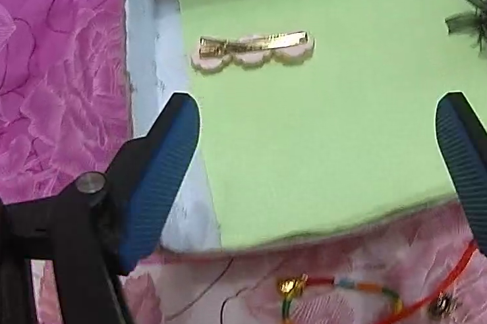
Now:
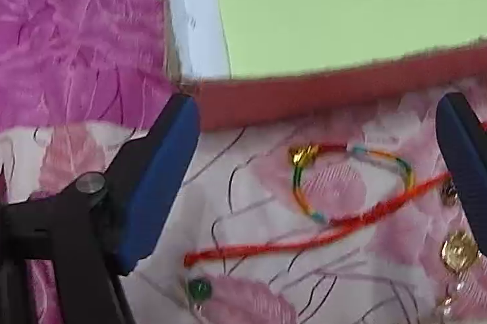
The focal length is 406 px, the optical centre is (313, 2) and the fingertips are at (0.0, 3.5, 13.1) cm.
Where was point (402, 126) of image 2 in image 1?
[389, 250]
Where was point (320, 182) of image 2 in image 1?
[309, 311]
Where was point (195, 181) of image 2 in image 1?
[188, 311]
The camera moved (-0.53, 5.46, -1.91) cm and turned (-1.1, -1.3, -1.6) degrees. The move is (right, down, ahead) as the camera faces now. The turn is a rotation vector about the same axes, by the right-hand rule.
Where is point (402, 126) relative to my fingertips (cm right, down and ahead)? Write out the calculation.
In image 1: (389, 250)
Lens distortion: too large to triangulate
Estimated depth: about 17.9 cm
Right of the camera: about 4.1 cm
Down from the camera: about 5.7 cm
Offset = (right, down, depth) - fingertips = (4.1, 5.7, 17.9) - (0.0, 3.5, 13.1) = (4.1, 2.2, 4.8) cm
Is that point where the fingertips would close? no
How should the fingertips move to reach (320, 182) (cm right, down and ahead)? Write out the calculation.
In image 1: (309, 311)
Lens distortion: too large to triangulate
Estimated depth: about 15.9 cm
Right of the camera: about 0.3 cm
Down from the camera: about 7.6 cm
Offset = (right, down, depth) - fingertips = (0.3, 7.6, 15.9) - (0.0, 3.5, 13.1) = (0.3, 4.1, 2.8) cm
Is that point where the fingertips would close? no
